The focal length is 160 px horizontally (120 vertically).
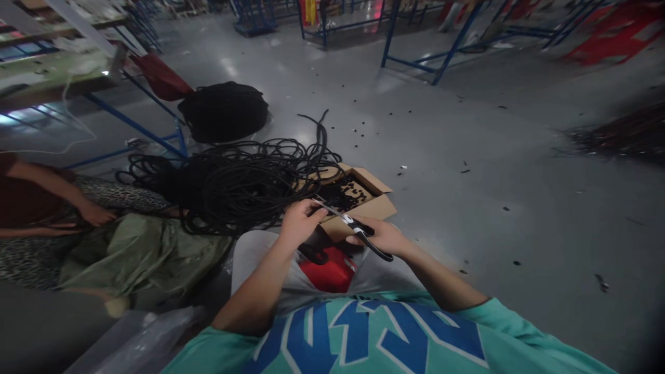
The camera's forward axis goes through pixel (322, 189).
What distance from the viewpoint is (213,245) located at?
994 millimetres

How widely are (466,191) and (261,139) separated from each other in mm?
1667

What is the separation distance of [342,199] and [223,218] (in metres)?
0.73

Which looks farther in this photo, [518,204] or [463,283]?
[518,204]

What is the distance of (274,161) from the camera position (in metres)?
1.28

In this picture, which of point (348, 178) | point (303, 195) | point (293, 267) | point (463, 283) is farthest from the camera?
point (348, 178)

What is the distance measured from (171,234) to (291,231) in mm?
1078

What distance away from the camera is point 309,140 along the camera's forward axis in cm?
141.7

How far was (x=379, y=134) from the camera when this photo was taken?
1.41 meters

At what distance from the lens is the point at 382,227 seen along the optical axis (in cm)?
29.4

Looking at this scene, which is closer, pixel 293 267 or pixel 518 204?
pixel 293 267

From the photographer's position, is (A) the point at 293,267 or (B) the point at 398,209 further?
(B) the point at 398,209

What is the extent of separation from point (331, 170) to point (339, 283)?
0.83 m

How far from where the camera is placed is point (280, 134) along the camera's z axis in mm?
1489

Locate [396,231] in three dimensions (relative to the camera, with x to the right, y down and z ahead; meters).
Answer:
(0.130, 0.099, 0.289)

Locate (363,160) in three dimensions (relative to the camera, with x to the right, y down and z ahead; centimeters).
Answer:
(31.9, -29.4, 127.8)

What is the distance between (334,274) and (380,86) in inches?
93.94

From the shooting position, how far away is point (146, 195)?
864mm

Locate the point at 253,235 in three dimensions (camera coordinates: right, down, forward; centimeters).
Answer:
(-19.1, 17.0, 45.2)

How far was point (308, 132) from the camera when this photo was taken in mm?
1482

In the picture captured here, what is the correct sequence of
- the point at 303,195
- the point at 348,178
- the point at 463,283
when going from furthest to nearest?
the point at 348,178, the point at 303,195, the point at 463,283

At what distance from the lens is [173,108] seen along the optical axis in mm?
1501

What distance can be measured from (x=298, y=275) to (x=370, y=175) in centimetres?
84.8
